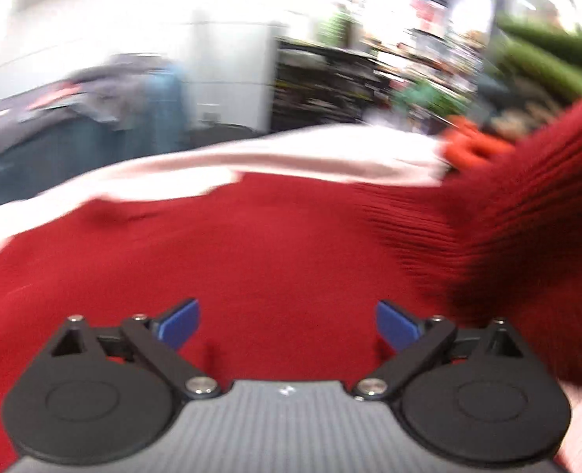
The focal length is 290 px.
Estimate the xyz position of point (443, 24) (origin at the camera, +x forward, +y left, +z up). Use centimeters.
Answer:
(329.4, -241.7, 334.1)

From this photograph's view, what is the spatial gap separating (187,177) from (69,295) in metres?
0.209

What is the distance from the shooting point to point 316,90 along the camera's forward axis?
34.54 inches

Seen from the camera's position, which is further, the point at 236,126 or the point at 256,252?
the point at 236,126

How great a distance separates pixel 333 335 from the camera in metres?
0.164

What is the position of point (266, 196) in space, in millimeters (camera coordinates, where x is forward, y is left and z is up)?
(266, 22, 36)

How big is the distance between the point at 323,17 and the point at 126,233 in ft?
3.147

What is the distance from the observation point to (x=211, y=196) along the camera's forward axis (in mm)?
276

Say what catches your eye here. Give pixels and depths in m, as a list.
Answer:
- red knitted garment (244, 253): 0.202 m

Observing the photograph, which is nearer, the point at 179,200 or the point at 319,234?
the point at 319,234

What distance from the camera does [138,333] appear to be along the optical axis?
0.273 ft

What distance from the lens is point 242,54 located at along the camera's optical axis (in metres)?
1.169

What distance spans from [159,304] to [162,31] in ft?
4.553

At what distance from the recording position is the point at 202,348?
0.153 metres

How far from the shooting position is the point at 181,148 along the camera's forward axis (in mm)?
928

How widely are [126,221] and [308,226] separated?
17.3cm

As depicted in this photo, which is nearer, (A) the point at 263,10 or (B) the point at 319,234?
(B) the point at 319,234

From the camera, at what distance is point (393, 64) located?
3299mm
